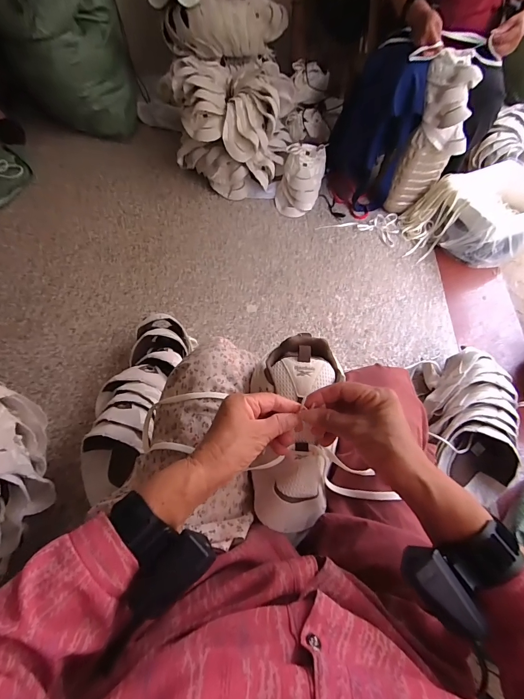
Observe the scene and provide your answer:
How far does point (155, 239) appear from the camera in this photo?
117.7cm

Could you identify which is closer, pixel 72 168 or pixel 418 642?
pixel 418 642

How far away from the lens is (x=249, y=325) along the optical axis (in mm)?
1007

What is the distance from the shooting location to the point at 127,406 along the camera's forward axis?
713 millimetres

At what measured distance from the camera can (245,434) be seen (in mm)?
324

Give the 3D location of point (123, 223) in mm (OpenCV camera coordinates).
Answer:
(-508, -460, 1219)

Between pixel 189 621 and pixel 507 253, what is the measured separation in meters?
1.331

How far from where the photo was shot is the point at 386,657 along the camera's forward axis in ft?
0.847

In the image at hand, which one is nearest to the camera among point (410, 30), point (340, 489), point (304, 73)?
point (340, 489)

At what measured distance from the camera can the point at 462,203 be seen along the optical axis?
43.99 inches

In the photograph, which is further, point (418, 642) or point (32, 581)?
point (418, 642)

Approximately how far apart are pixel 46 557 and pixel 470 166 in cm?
184.1

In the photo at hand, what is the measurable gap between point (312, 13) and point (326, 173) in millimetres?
592

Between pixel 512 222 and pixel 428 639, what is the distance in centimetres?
142.6

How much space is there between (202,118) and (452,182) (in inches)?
41.18

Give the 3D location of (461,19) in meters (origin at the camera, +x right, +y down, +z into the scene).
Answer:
(0.623, -1.030, 1.042)

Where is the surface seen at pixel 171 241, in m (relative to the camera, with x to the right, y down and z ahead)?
(-0.320, -0.379, 1.177)

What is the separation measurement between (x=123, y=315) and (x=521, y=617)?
1.033 m

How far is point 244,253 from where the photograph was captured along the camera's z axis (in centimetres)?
116.3

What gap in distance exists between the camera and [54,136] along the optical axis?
4.813 feet

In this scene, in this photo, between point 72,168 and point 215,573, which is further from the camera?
point 72,168

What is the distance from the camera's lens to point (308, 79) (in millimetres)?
1344

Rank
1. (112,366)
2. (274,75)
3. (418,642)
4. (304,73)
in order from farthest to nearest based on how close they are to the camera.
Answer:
(304,73), (274,75), (112,366), (418,642)
